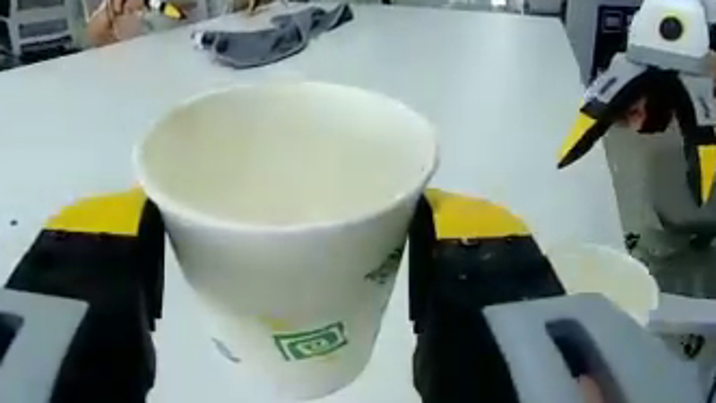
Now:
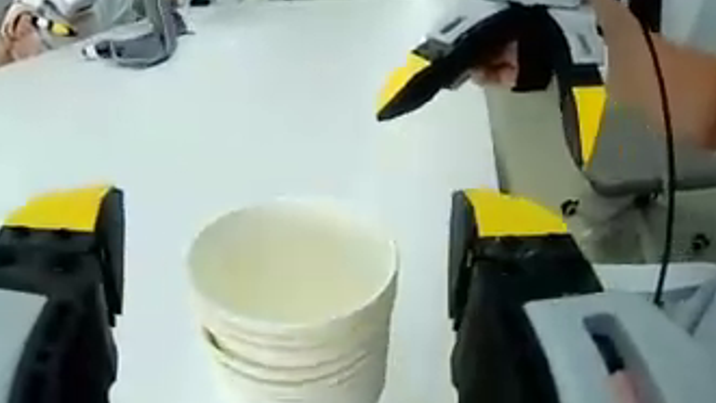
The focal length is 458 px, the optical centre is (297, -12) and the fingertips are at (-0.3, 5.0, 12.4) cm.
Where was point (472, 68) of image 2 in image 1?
[616, 119]
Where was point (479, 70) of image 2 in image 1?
[619, 120]
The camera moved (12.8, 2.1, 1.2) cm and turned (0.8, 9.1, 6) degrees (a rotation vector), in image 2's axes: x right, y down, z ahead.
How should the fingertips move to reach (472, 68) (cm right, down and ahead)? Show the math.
Match in image 1: (616, 119)
Lens distortion: too large to triangulate
Depth ≈ 31.4 cm
Right of the camera ≈ 12.8 cm
Down from the camera ≈ 5.8 cm
From the fingertips = (right, down, depth) − fingertips = (12.8, 5.8, 31.4) − (-0.3, 5.0, 12.4) = (13.1, 0.8, 19.0) cm
Between the fingers? no
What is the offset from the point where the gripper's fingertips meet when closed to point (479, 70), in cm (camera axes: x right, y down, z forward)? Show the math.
Match in image 1: (619, 120)
Lens distortion: too large to triangulate
Depth ≈ 32.6 cm
Right of the camera ≈ 13.9 cm
Down from the camera ≈ 6.2 cm
From the fingertips = (right, down, depth) − fingertips = (13.9, 6.2, 32.6) − (-0.3, 5.0, 12.4) = (14.2, 1.2, 20.2) cm
Between the fingers? no
